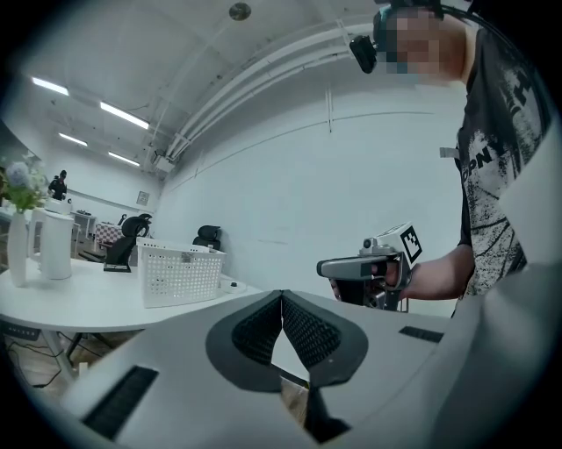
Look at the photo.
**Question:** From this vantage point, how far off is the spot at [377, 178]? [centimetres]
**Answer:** About 71.7 centimetres from the camera.

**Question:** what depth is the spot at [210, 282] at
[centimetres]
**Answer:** I'd say 50.1 centimetres.

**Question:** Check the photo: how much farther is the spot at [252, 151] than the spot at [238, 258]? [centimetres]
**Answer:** Roughly 23.1 centimetres farther from the camera.

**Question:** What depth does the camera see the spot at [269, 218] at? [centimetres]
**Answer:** Around 110.3 centimetres.

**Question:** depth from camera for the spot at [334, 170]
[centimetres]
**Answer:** Looks like 88.2 centimetres.

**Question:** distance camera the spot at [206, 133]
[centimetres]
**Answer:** That's 272.5 centimetres.

